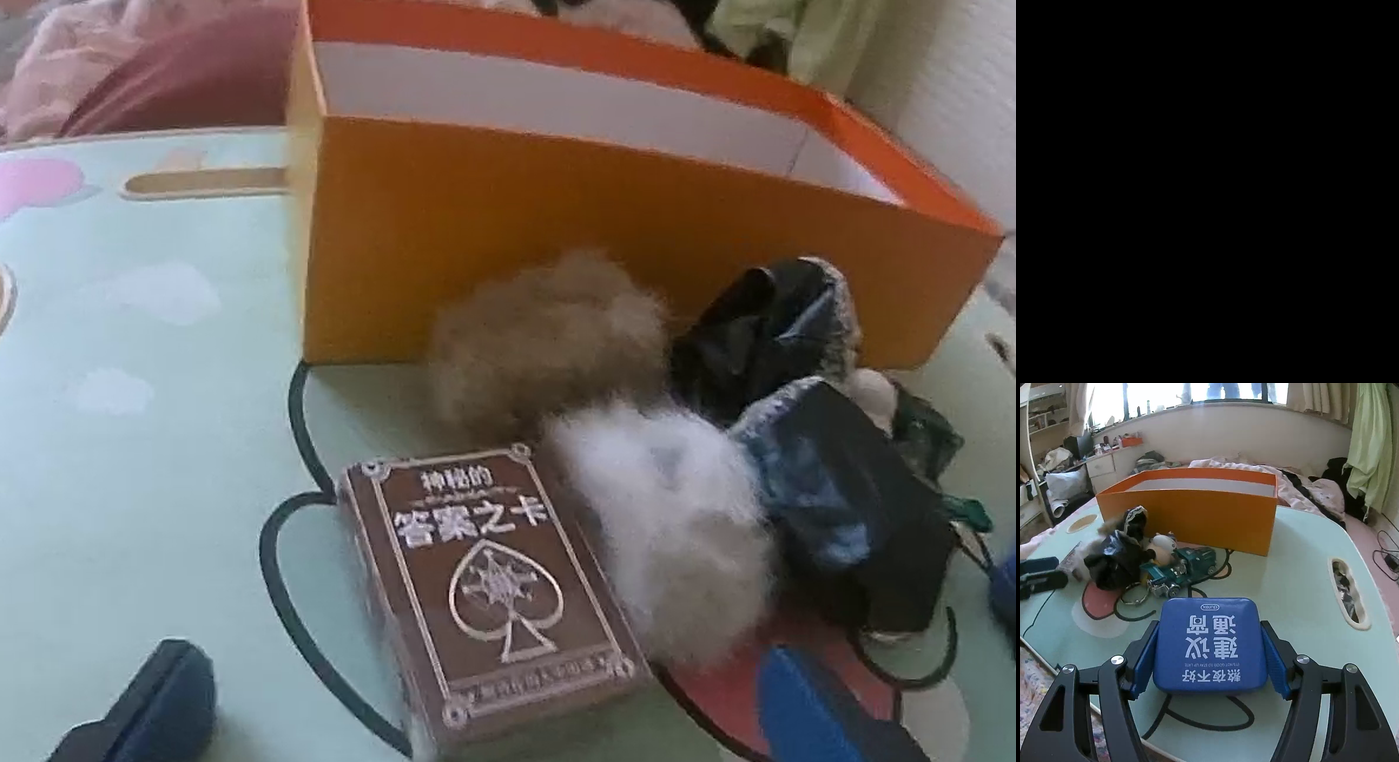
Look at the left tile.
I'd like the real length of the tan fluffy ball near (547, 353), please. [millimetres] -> 53 millimetres
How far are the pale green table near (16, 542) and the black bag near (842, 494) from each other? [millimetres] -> 159 millimetres
